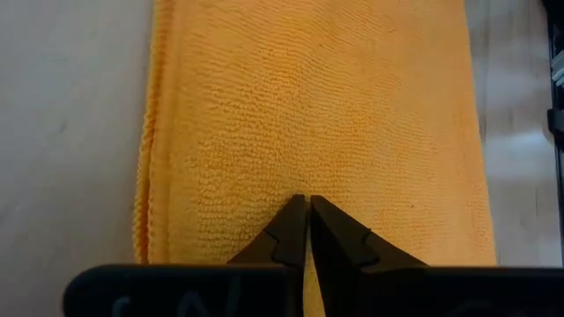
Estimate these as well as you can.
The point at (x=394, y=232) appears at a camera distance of 13.1 cm.
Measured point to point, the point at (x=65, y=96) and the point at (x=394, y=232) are 13.2 cm apart.
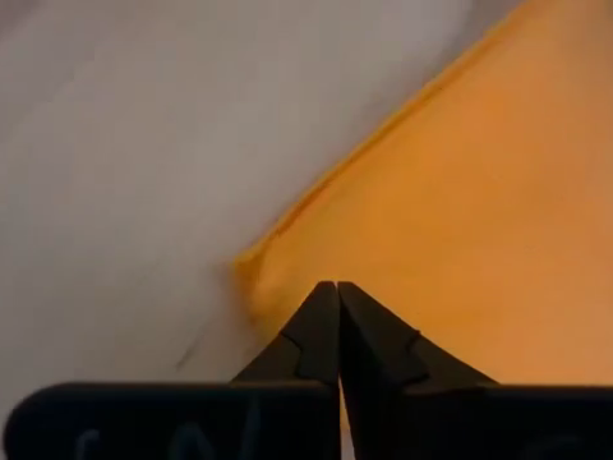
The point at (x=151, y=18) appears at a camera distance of 12.3 cm.
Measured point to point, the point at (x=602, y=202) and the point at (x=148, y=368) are 21.4 cm apart.
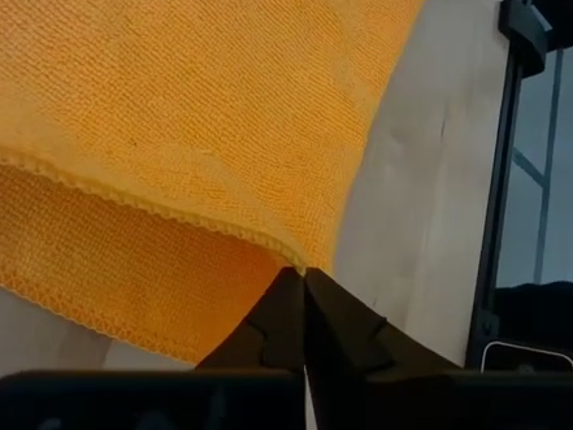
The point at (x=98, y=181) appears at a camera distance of 12.0 cm.
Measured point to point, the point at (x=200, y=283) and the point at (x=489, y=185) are 20.8 cm apart.
